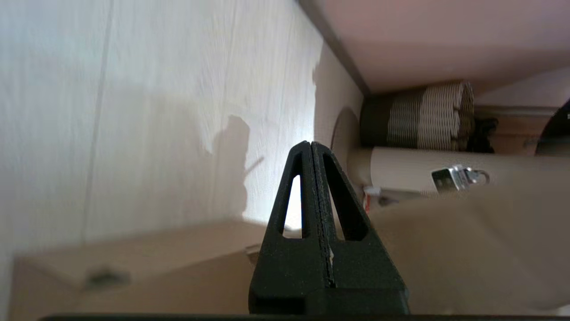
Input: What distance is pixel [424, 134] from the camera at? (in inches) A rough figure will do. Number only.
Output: 45
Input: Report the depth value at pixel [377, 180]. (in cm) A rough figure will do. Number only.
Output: 113
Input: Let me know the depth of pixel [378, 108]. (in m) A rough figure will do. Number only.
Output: 1.27
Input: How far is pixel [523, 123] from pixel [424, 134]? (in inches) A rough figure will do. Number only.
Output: 28
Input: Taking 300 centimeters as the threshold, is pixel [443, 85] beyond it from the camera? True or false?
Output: false
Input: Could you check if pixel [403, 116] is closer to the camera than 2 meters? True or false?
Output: true
